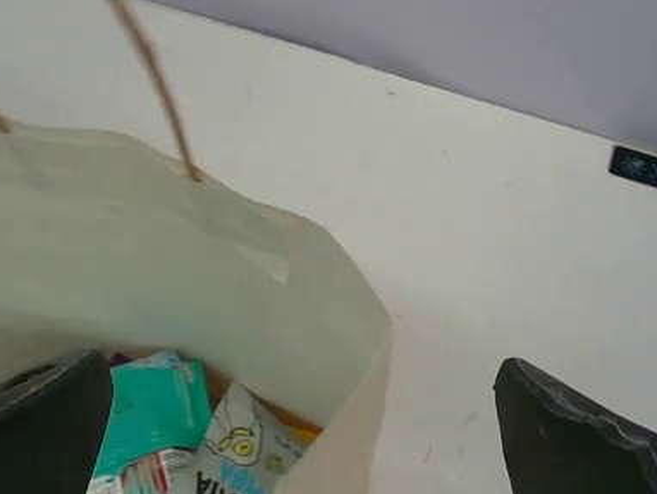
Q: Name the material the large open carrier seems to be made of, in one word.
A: Paper
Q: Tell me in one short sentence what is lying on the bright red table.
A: The table is white, not red, and a bag is on it.
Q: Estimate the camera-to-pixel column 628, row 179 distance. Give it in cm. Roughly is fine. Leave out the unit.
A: 60
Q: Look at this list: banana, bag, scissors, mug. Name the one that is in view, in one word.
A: Bag
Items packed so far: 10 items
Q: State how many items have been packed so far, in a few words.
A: 10 items
